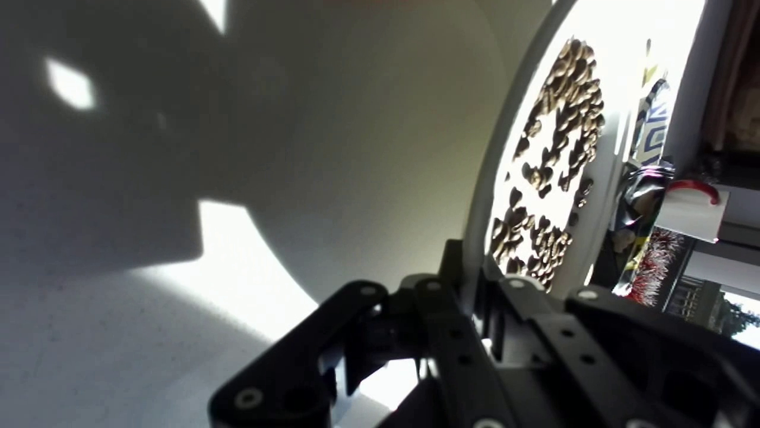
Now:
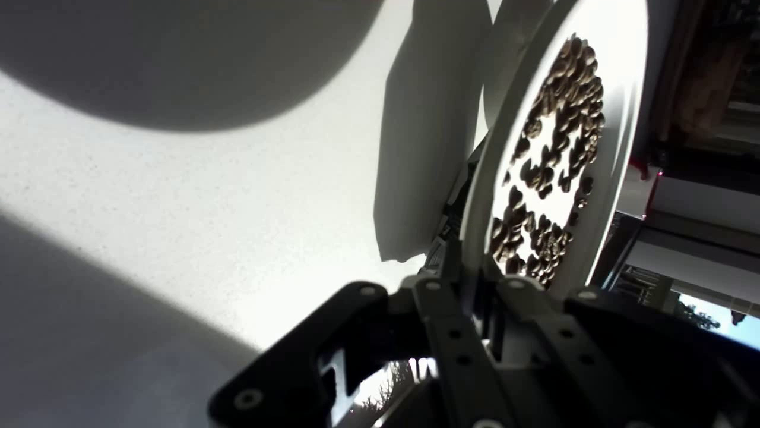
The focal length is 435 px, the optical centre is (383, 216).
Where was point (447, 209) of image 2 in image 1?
hidden
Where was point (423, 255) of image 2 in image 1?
hidden
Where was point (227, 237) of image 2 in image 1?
hidden
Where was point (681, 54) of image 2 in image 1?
[735, 64]
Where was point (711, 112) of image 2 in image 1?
out of view
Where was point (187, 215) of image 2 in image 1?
hidden
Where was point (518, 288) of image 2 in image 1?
on the gripper
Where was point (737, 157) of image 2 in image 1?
out of view
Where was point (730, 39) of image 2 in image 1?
out of view
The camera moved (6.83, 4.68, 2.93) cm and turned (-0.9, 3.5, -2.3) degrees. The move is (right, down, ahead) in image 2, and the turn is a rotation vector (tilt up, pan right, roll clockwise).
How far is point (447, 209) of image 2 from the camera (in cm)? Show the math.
Match in image 1: hidden, so can't triangulate
Estimated depth ≈ 34.6 cm
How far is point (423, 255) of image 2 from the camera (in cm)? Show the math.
Match in image 1: hidden, so can't triangulate
Estimated depth ≈ 34.6 cm
